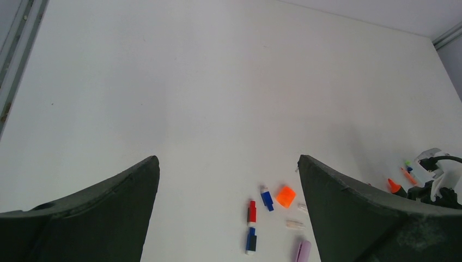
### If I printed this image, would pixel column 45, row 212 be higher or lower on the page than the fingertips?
Lower.

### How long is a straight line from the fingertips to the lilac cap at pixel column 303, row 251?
Approximately 33.4 centimetres.

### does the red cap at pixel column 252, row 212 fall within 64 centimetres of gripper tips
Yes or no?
Yes.

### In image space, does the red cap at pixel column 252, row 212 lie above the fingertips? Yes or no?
No.

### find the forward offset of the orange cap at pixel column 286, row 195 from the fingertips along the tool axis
Approximately 9.9 centimetres.

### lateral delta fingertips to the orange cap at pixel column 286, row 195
Right: 10.0 centimetres.

